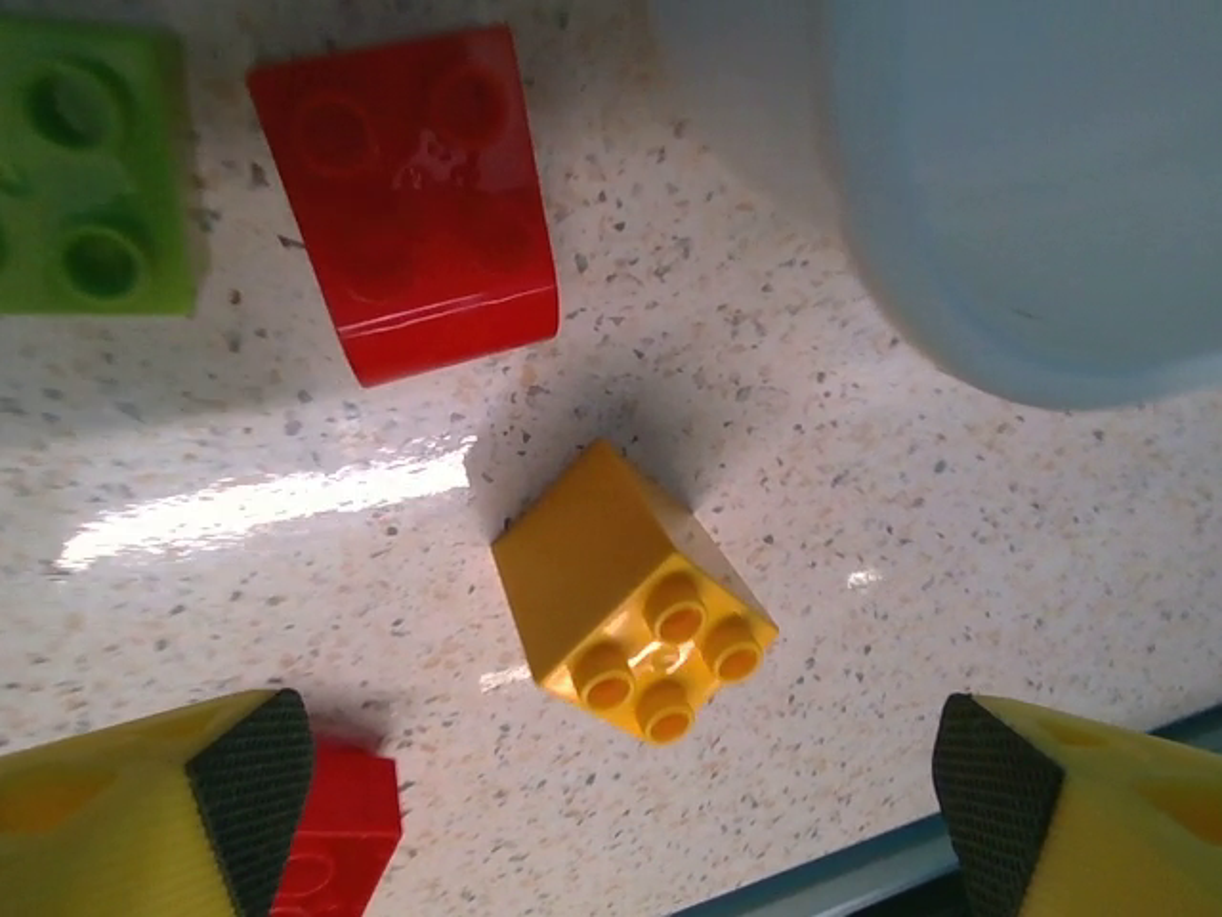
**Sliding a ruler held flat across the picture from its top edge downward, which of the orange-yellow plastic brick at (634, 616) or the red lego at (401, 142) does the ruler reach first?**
the red lego

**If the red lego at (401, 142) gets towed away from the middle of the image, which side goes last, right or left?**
right

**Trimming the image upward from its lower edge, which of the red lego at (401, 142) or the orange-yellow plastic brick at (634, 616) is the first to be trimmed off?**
the orange-yellow plastic brick

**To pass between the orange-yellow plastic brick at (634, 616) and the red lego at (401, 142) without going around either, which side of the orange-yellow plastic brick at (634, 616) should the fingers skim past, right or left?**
left

